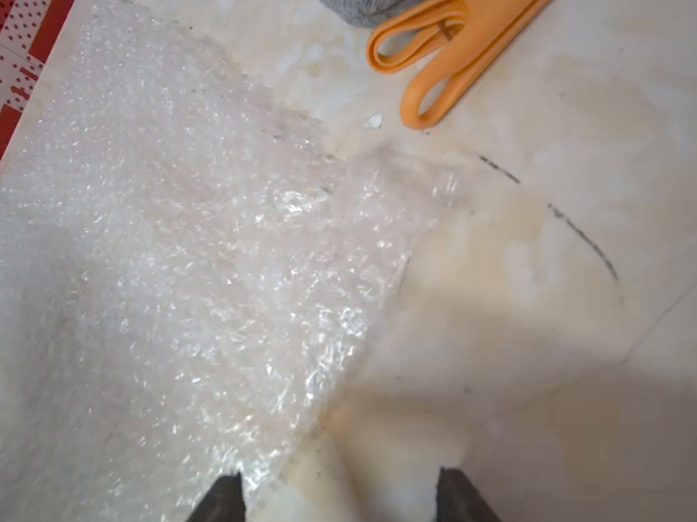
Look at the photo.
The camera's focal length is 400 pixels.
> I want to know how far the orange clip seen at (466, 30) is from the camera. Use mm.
122 millimeters
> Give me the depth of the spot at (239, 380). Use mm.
135 millimeters
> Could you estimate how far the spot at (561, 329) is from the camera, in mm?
98 millimeters
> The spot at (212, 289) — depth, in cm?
15.3 centimeters
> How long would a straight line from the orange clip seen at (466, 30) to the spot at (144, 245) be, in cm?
15.3 centimeters
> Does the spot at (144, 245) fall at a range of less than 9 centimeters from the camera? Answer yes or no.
No
